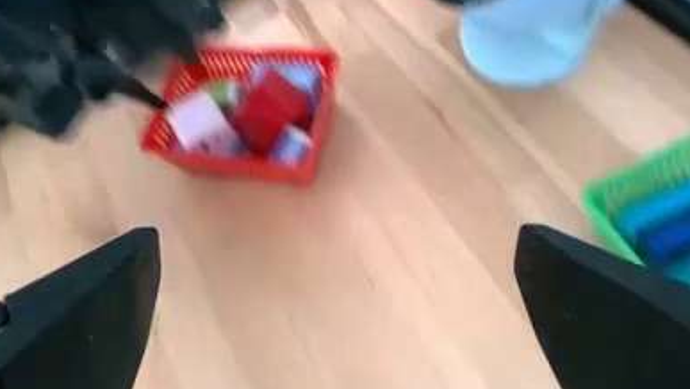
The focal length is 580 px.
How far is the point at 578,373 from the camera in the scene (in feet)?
0.306

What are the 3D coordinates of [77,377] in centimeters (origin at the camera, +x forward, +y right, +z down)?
(7.4, -3.5, 2.4)

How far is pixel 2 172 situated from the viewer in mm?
559

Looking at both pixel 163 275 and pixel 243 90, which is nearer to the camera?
pixel 163 275

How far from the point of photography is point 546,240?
0.101 m

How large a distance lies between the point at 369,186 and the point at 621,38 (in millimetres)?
243

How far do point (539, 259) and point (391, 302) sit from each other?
1.093 feet

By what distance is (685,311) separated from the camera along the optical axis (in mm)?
75

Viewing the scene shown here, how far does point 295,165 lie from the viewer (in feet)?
1.432

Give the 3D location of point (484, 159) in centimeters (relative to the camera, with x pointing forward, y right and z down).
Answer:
(46.6, 10.8, -2.8)

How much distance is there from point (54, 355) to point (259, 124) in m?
0.409

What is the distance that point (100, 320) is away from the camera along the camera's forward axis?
7.9 centimetres

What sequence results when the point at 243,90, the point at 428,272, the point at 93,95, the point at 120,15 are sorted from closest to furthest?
the point at 120,15 < the point at 93,95 < the point at 428,272 < the point at 243,90

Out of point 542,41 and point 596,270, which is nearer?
point 596,270

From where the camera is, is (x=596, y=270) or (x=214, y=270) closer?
(x=596, y=270)

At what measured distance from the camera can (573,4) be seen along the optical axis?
1.330 ft

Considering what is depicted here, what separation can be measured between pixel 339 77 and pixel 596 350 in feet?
1.516

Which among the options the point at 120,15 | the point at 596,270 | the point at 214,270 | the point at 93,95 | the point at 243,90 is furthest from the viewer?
the point at 243,90

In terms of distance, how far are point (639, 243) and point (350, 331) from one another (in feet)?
0.648

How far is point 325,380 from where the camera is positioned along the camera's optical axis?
413 millimetres

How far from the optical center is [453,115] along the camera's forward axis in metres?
0.490

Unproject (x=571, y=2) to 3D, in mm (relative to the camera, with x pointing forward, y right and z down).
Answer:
(401, 154, -131)

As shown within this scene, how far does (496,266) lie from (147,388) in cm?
27.3
